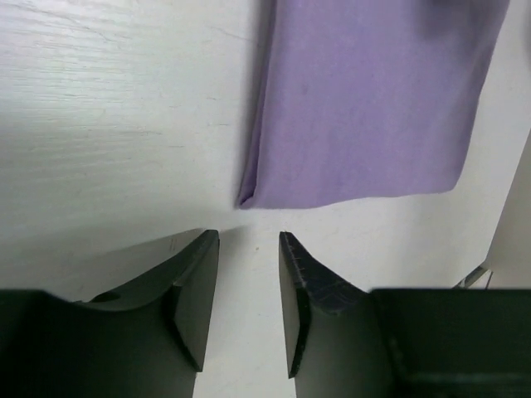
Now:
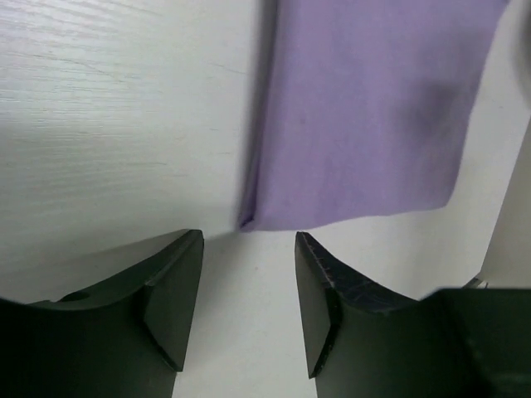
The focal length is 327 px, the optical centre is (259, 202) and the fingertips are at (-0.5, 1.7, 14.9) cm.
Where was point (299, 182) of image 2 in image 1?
[301, 157]
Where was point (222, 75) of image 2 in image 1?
[220, 38]
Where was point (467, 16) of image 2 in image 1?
out of view
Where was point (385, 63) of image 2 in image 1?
[392, 33]
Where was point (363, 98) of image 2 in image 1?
[369, 69]
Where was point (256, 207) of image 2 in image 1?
[256, 182]
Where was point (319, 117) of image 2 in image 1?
[322, 87]
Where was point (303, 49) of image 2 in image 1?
[305, 12]
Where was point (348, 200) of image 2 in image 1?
[353, 178]
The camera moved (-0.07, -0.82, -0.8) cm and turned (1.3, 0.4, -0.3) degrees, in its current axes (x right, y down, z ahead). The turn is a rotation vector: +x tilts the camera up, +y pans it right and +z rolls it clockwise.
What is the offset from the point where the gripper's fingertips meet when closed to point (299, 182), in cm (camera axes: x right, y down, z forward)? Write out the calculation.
Match in image 1: (301, 157)
Lens distortion: small
Without the rotation = (301, 157) rotated by (-1.3, -0.4, 0.3) degrees = (299, 165)
Parallax in y = 165 − 182 = -17 px
Pixels from centre = 165 − 202 = -37 px
Depth = (focal length × move down − pixels from centre × move ahead) ÷ parallax = (327 × (-0.82) − (-37) × (-0.8)) ÷ (-17) = (-268.14 − 29.6) ÷ (-17) = -297.74 ÷ (-17) = 17.5 cm
Right of the camera = (x − centre x) × depth ÷ focal length = (299 − 259) × 17.5 ÷ 327 = 2.1 cm
Down from the camera = (y − centre y) × depth ÷ focal length = (182 − 202) × 17.5 ÷ 327 = -1.1 cm
Offset = (right, down, depth) − fingertips = (2.1, -1.1, 17.5) − (-0.5, 1.7, 14.9) = (2.6, -2.8, 2.6) cm
Would closing now pinch that exact spot? no
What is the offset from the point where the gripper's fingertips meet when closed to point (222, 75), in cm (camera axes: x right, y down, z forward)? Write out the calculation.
Match in image 1: (220, 38)
Lens distortion: small
Without the rotation = (220, 38) rotated by (-1.3, -0.4, 0.3) degrees = (219, 47)
Parallax in y = 47 − 75 = -28 px
Pixels from centre = 47 − 202 = -155 px
Depth = (focal length × move down − pixels from centre × move ahead) ÷ parallax = (327 × (-0.82) − (-155) × (-0.8)) ÷ (-28) = (-268.14 − 124) ÷ (-28) = -392.14 ÷ (-28) = 14.0 cm
Right of the camera = (x − centre x) × depth ÷ focal length = (222 − 259) × 14.0 ÷ 327 = -1.6 cm
Down from the camera = (y − centre y) × depth ÷ focal length = (75 − 202) × 14.0 ÷ 327 = -5.4 cm
Offset = (right, down, depth) − fingertips = (-1.6, -5.4, 14.0) − (-0.5, 1.7, 14.9) = (-1.1, -7.1, -0.9) cm
Would closing now pinch that exact spot? no
